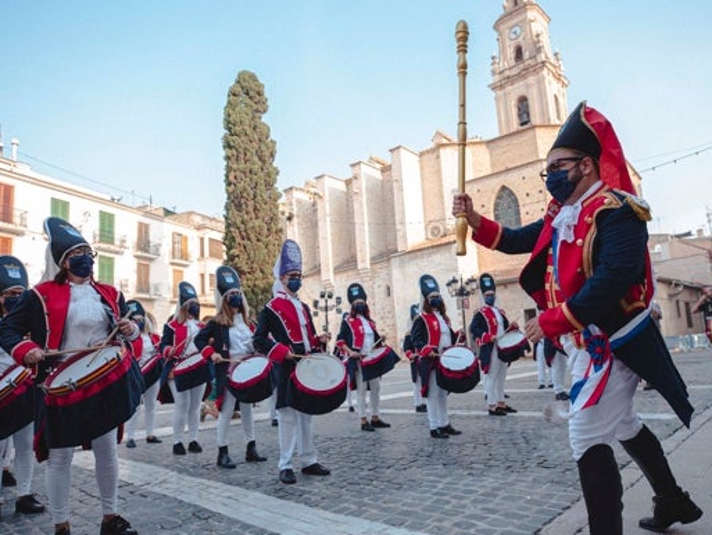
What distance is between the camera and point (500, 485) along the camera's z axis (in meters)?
3.98

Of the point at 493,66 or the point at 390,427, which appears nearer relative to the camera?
the point at 390,427

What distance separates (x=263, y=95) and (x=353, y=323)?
19.8m

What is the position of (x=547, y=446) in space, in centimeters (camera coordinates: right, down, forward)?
(209, 195, 525)

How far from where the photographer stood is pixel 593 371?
2.30m

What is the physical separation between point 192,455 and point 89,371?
3.74 metres

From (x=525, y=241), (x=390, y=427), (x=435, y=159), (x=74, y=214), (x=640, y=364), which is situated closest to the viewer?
(x=640, y=364)

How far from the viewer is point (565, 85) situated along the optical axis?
44.6 metres

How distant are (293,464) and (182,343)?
3220 mm

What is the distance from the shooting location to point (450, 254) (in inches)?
1267

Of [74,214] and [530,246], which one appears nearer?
[530,246]

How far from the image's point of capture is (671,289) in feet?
107

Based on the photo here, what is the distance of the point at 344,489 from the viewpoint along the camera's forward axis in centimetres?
436

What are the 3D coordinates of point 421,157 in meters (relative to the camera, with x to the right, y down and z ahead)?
(5.36, -8.96, 39.96)

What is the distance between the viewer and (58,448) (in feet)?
11.1

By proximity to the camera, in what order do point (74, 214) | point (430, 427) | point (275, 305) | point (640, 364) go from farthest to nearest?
1. point (74, 214)
2. point (430, 427)
3. point (275, 305)
4. point (640, 364)

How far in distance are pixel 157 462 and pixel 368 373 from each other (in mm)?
3219

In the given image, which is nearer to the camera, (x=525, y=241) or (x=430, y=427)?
(x=525, y=241)

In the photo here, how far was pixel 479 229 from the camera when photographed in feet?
10.5

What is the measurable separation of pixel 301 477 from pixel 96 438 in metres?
2.16

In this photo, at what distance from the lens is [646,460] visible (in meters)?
2.61

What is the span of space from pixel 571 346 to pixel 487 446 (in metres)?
3.51

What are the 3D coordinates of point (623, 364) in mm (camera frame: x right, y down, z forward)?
(1302, 472, 2317)
